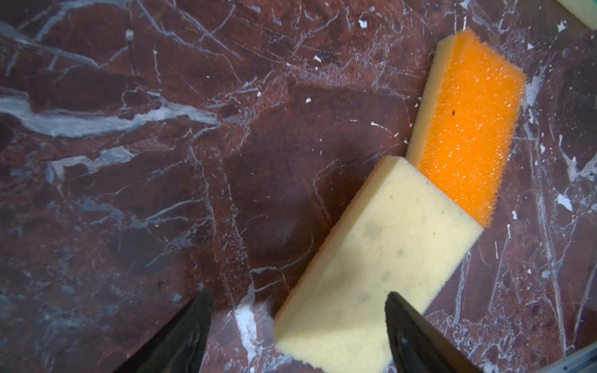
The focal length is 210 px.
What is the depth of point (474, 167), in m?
0.14
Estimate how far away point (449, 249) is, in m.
0.12
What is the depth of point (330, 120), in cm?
13.7
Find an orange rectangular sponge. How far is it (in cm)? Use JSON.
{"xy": [467, 115], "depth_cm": 14.2}
